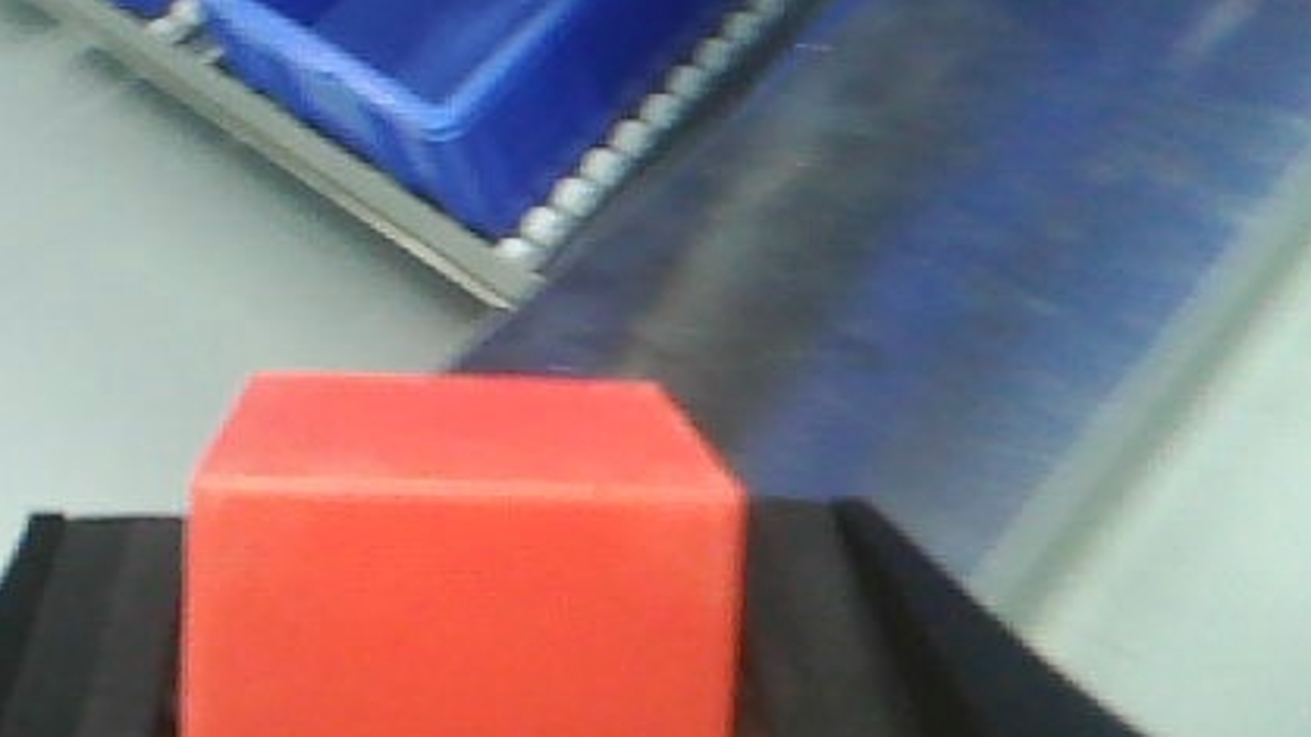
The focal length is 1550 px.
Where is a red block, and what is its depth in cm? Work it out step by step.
Pixel: (465, 700)
Endpoints: (180, 683), (738, 693)
Apparent size = √((738 − 180)² + (693 − 683)²) = 558 px
Real size ≈ 3.5 cm
Distance from the camera = focal length × real size / apparent size = 1550 × 3.5 / 558 = 9.7 cm
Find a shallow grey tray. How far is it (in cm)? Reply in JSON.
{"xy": [1293, 434], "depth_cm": 37.1}
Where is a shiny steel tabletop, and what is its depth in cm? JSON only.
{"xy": [1011, 180], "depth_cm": 42.4}
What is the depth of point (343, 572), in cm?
9.4
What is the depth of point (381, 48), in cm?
128.8
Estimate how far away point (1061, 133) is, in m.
0.43
